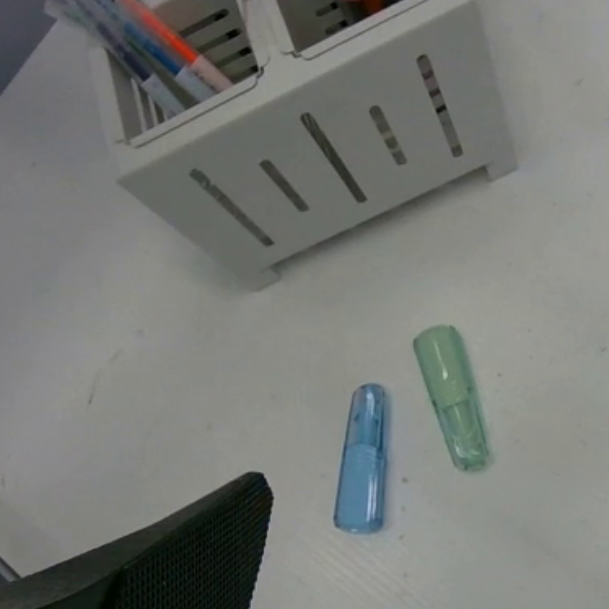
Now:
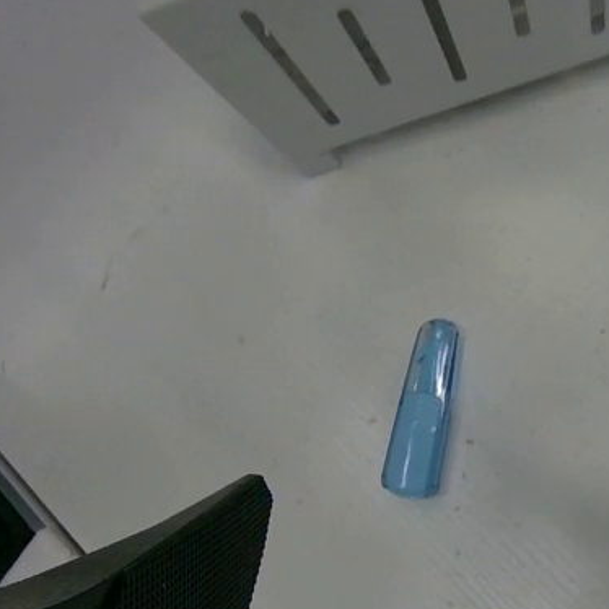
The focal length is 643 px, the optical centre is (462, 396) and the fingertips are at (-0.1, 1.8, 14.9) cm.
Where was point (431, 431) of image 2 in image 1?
[371, 474]
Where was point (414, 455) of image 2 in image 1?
[359, 495]
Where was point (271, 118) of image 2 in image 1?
[220, 245]
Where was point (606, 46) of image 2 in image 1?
[468, 165]
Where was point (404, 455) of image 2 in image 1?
[351, 497]
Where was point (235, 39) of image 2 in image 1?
[189, 190]
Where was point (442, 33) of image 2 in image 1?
[341, 170]
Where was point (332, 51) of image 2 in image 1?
[261, 191]
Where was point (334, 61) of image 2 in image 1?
[263, 198]
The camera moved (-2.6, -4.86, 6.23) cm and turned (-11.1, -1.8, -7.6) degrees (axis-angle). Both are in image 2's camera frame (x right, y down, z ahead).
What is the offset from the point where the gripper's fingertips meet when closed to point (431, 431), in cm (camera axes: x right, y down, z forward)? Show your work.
In image 1: (371, 474)
Lens distortion: small
With the camera's turn undone = (371, 474) rotated by (11.1, 1.8, 7.6) degrees = (391, 338)
Parallax in y = 338 - 431 = -93 px
Pixels from centre = 338 - 396 = -58 px
Depth = (focal length * move down - pixels from centre * move ahead) / parallax = (643 * (-4.86) - (-58) * 6.23) / (-93) = (-3124.98 - (-361.34)) / (-93) = -2763.64 / (-93) = 29.7 cm
Right of the camera = (x - centre x) * depth / focal length = (431 - 462) * 29.7 / 643 = -1.4 cm
Down from the camera = (y - centre y) * depth / focal length = (431 - 396) * 29.7 / 643 = 1.6 cm
From the fingertips = (right, down, depth) - fingertips = (-1.4, 1.6, 29.7) - (-0.1, 1.8, 14.9) = (-1.3, -0.2, 14.8) cm
Between the fingers? no
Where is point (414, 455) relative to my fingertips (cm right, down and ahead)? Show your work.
In image 1: (359, 495)
Lens distortion: small
With the camera's turn undone = (359, 495) rotated by (11.1, 1.8, 7.6) degrees = (377, 357)
Parallax in y = 357 - 455 = -98 px
Pixels from centre = 357 - 396 = -39 px
Depth = (focal length * move down - pixels from centre * move ahead) / parallax = (643 * (-4.86) - (-39) * 6.23) / (-98) = (-3124.98 - (-242.97)) / (-98) = -2882.01 / (-98) = 29.4 cm
Right of the camera = (x - centre x) * depth / focal length = (414 - 462) * 29.4 / 643 = -2.2 cm
Down from the camera = (y - centre y) * depth / focal length = (455 - 396) * 29.4 / 643 = 2.7 cm
From the fingertips = (right, down, depth) - fingertips = (-2.2, 2.7, 29.4) - (-0.1, 1.8, 14.9) = (-2.1, 0.9, 14.5) cm
Between the fingers? no
